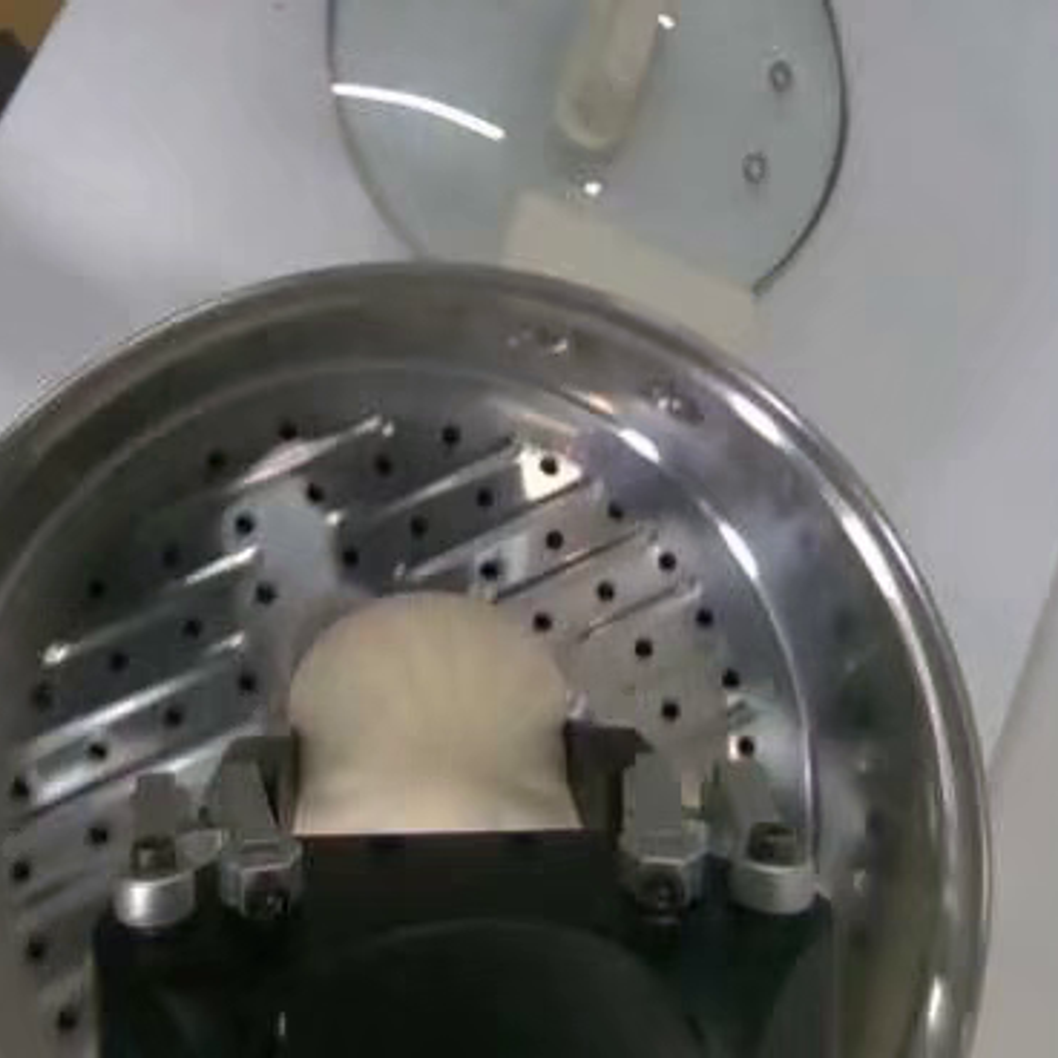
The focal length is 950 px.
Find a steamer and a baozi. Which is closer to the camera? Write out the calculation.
Steamer: at (863, 674), depth ~ 28.0 cm
Baozi: at (432, 697), depth ~ 22.4 cm
Comparison: 22.4 < 28.0
Answer: baozi
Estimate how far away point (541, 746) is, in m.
0.226
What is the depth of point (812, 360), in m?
0.506
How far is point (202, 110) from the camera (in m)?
0.468
